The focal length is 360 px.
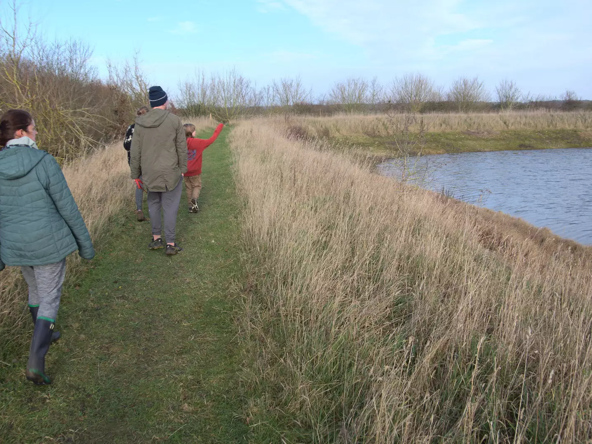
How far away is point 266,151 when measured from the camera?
11.9m

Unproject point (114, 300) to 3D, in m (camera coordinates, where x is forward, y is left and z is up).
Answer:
(3.85, 1.96, -0.85)

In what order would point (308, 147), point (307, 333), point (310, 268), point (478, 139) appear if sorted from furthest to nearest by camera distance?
point (478, 139) → point (308, 147) → point (310, 268) → point (307, 333)

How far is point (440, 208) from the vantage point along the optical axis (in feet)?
23.8

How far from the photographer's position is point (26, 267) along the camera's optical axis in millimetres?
2773

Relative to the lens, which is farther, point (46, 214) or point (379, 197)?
point (379, 197)

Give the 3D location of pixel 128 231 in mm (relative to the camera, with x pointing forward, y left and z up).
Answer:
(5764, 2713, -158)

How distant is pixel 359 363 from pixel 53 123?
32.6ft

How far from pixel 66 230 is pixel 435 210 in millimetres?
6058

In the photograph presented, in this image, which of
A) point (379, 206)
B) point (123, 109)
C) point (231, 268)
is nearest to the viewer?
point (231, 268)

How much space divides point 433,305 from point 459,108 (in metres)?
46.3

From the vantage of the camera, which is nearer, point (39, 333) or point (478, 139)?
point (39, 333)

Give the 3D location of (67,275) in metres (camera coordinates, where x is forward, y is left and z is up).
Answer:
(4.07, 2.62, -0.62)

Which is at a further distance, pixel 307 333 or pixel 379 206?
pixel 379 206

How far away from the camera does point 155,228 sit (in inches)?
202

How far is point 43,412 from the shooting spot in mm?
2412

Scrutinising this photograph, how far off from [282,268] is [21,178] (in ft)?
8.35

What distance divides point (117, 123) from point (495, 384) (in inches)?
718

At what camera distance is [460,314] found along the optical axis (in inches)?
121

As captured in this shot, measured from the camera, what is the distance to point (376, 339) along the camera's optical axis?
294 cm

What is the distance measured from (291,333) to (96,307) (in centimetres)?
212

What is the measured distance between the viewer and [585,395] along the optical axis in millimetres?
2226

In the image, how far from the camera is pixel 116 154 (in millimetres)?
10877
